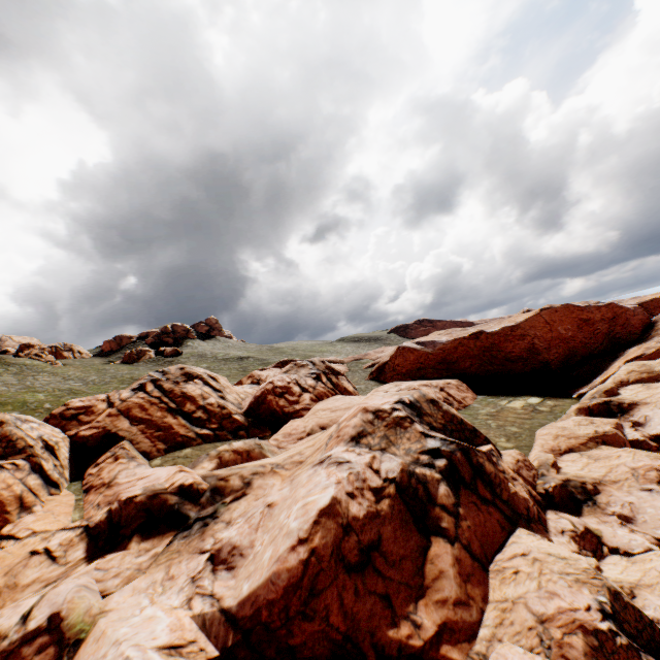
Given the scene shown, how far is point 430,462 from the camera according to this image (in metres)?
13.8

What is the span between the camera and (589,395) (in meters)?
27.8

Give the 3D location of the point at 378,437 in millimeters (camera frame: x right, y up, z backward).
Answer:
(2289, -5036, -15422)

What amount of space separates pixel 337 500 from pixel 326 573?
204cm

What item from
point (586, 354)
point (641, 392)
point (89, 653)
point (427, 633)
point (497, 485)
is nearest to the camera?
point (427, 633)

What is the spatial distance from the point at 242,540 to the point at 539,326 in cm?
4534

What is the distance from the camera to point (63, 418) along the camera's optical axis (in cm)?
2867

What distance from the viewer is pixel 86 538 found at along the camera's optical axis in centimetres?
1652

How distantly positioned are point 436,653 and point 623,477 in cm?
1438

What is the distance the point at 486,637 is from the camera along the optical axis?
30.1ft

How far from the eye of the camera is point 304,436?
28.0 m

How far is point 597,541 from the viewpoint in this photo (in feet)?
46.2

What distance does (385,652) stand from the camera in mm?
8898

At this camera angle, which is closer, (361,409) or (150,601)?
(150,601)

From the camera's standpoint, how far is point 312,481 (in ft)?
43.4

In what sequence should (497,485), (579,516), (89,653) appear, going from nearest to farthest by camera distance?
1. (89,653)
2. (497,485)
3. (579,516)

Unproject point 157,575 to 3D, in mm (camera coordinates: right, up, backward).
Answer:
(-7026, -10003, -13422)

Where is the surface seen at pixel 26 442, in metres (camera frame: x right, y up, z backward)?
(-20.38, -7.58, -22.14)

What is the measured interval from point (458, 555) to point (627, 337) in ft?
182

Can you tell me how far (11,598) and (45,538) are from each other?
11.0 feet

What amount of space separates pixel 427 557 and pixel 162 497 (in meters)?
13.4

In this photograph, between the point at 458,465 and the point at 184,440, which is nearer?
the point at 458,465
